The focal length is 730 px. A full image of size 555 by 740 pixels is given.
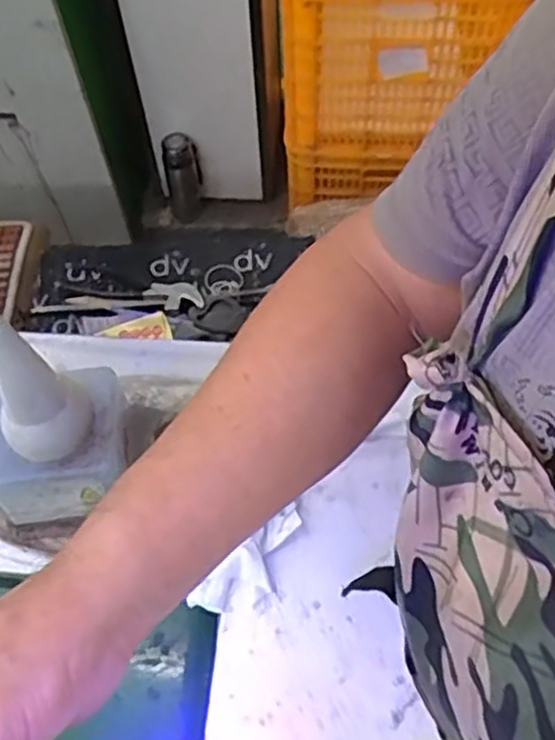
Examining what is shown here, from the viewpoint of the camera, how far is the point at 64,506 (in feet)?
2.069

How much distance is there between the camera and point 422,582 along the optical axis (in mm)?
358

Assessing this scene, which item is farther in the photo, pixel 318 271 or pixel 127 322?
pixel 127 322

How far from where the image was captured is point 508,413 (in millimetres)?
281

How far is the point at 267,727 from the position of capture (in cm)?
59.9

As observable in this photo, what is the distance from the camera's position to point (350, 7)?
1.154 m

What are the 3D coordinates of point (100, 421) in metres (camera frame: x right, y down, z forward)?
(-0.144, 0.042, 0.599)

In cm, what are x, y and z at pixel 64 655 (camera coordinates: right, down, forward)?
(-8.2, 11.0, 28.5)

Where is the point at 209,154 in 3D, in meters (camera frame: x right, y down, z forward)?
(-0.152, -0.484, 1.635)

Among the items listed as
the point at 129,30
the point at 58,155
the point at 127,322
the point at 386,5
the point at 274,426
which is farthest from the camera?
the point at 58,155

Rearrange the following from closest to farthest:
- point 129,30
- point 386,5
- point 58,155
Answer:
point 386,5
point 129,30
point 58,155

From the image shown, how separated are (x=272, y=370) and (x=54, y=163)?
1.275 metres

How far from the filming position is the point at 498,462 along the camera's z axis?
0.900 ft

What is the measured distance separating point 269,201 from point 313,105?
41.2 centimetres

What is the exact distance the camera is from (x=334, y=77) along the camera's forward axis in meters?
1.270

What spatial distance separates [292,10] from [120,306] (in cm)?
58.5

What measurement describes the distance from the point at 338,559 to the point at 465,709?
347mm

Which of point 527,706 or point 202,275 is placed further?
point 202,275

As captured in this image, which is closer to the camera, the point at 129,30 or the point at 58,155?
the point at 129,30

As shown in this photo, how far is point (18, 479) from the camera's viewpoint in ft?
1.920

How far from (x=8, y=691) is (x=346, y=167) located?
128.8 centimetres

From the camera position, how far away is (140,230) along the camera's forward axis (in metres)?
1.718

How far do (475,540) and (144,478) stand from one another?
151 millimetres
